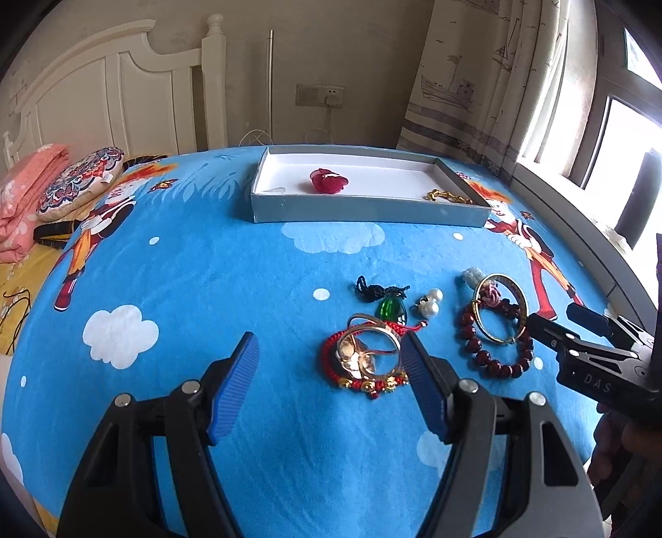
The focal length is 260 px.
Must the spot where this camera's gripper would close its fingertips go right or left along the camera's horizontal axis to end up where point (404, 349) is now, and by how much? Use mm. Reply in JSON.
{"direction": "right", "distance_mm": 35}

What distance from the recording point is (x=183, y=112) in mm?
680

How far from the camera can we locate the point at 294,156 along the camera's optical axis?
362 mm

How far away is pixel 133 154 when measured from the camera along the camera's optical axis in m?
0.72

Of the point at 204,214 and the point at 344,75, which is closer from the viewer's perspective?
the point at 204,214

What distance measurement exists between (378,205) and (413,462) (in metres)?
0.23

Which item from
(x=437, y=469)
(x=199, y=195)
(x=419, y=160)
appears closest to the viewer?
(x=437, y=469)

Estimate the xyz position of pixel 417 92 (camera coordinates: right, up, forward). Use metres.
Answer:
(0.267, 0.544, 0.600)

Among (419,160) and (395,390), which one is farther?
(419,160)

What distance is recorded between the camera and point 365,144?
0.93 m

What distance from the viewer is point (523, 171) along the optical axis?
15.68 inches

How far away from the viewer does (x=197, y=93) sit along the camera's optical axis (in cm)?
65.4

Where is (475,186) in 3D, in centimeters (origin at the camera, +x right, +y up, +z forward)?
(27.2, 16.0, 40.1)

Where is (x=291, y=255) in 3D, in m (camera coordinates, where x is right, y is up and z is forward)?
(-0.034, 0.015, 0.224)

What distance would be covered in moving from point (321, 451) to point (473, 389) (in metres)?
0.09

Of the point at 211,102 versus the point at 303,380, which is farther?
the point at 211,102

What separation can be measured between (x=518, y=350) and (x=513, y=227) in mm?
234

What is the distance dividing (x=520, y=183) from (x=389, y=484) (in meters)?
0.59

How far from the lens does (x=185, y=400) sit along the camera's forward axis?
64 mm

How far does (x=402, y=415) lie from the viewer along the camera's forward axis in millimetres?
132

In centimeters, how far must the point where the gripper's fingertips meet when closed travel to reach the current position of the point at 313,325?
4.6

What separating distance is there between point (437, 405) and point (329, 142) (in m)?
1.00

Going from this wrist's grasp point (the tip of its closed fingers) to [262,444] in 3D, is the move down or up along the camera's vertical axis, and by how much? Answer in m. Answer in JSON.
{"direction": "down", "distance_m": 0.061}

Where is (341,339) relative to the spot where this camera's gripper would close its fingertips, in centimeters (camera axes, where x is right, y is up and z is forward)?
(0.8, -0.7, 2.3)

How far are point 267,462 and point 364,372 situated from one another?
7.9 centimetres

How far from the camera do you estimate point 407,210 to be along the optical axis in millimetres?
262

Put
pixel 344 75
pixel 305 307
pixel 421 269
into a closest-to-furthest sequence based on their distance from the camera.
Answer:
pixel 305 307
pixel 421 269
pixel 344 75
